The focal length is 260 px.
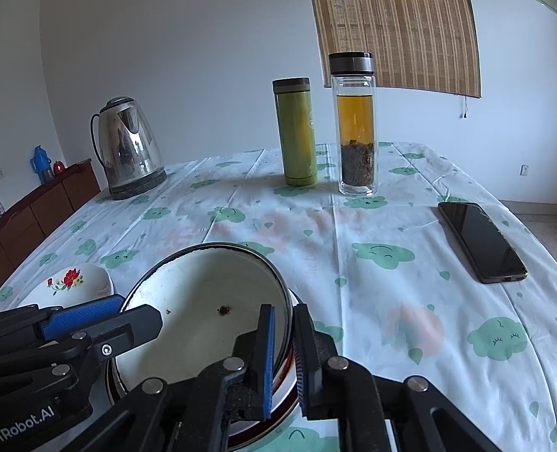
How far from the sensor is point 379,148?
23.72 inches

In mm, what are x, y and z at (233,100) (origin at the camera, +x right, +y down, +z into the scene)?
(-301, -852, 1605)

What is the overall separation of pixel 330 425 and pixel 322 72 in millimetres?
1755

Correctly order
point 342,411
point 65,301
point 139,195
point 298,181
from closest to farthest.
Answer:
point 342,411 < point 65,301 < point 298,181 < point 139,195

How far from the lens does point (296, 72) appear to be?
4.841 feet

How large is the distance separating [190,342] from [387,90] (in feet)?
5.917

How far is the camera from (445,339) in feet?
0.533

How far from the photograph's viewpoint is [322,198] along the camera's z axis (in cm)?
39.2

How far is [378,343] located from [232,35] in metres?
1.834

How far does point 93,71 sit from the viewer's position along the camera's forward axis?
4.944 feet

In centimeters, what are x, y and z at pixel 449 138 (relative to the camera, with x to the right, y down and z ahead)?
(121.1, -64.9, 150.1)

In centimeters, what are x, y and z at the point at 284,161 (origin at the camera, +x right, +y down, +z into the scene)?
(1.1, -11.3, 44.8)

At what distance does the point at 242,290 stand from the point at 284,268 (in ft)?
0.365

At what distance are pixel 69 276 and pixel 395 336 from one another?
350 mm

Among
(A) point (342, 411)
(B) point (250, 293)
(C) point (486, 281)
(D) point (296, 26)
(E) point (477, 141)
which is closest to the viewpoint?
(A) point (342, 411)

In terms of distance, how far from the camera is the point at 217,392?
0.062 metres

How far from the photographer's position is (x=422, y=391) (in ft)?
0.189

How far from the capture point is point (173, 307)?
0.159m

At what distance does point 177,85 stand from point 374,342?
1939 mm

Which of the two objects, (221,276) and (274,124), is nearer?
(221,276)

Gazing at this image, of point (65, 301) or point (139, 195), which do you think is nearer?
point (65, 301)

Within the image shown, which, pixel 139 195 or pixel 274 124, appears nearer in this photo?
pixel 139 195

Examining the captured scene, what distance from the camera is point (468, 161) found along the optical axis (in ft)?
5.060
